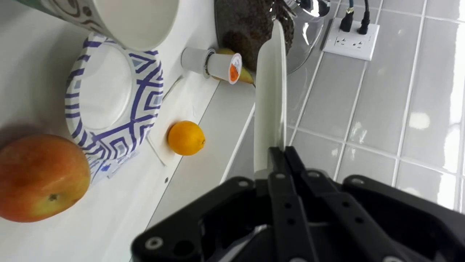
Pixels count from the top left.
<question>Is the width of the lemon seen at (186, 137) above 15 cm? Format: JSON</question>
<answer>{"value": false}</answer>
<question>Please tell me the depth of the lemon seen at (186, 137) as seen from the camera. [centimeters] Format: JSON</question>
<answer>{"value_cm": 47.9}</answer>
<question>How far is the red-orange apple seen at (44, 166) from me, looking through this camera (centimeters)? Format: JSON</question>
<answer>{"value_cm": 22.5}</answer>
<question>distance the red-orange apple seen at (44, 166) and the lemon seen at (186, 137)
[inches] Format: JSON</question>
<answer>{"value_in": 10.4}</answer>
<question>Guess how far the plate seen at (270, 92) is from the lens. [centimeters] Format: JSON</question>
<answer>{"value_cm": 16.4}</answer>
